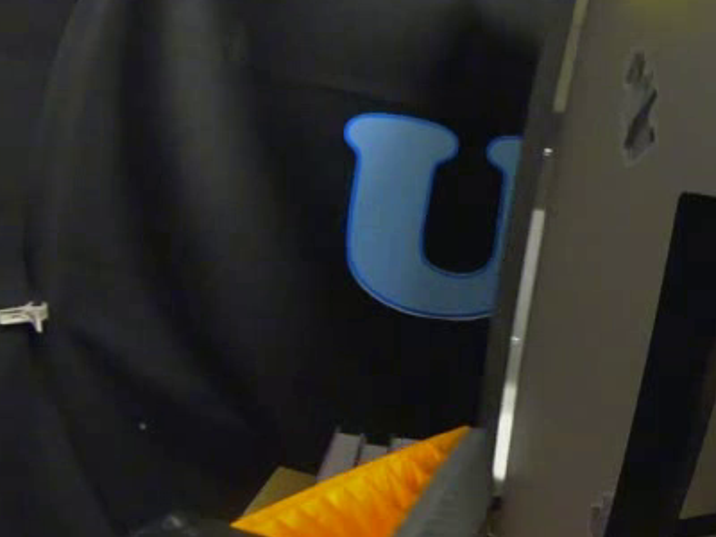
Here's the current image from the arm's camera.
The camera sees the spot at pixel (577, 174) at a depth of 30.3 centimeters.
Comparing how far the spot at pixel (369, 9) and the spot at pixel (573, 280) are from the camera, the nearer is the spot at pixel (573, 280).
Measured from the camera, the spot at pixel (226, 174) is 92.2 centimeters away.
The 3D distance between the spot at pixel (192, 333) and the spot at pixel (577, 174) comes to 83.3 centimeters.
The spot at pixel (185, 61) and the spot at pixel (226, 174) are 21.9 centimeters apart.
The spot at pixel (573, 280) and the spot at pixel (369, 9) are 72.0 centimeters apart.
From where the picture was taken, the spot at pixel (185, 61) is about 87.9 centimeters away.
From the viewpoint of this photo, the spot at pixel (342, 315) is 96.0 centimeters away.
